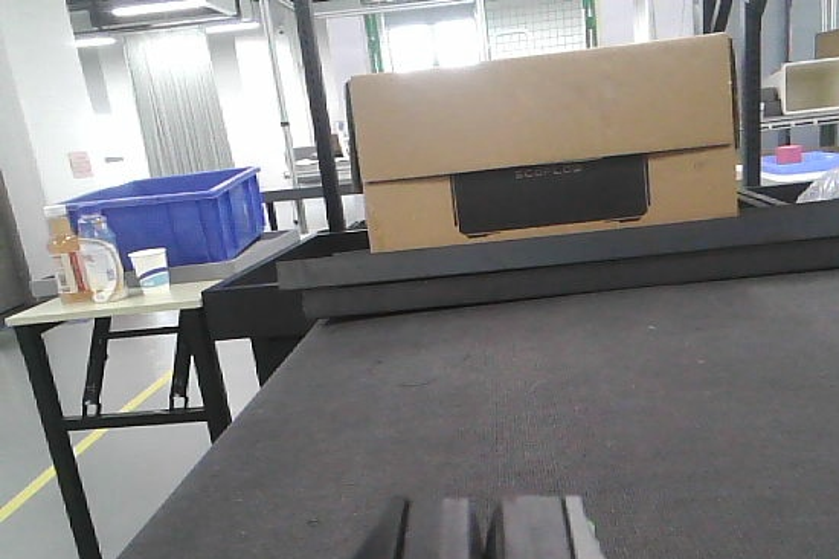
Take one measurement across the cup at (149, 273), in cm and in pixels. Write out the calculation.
Actual size ≈ 8.2 cm
Opposite edges: (146, 249), (152, 294)
Apparent size = √((152 - 146)² + (294 - 249)²) = 45 px
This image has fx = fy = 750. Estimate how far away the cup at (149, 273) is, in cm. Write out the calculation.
Distance = focal length × actual size / apparent size = 750 × 8.2 / 45 = 136.7 cm
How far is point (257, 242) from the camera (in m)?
1.639
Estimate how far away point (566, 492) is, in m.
0.475
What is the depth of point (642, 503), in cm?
45.2
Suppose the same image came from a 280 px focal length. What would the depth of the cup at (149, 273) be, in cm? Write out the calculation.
Distance = focal length × actual size / apparent size = 280 × 8.2 / 45 = 51.0 cm
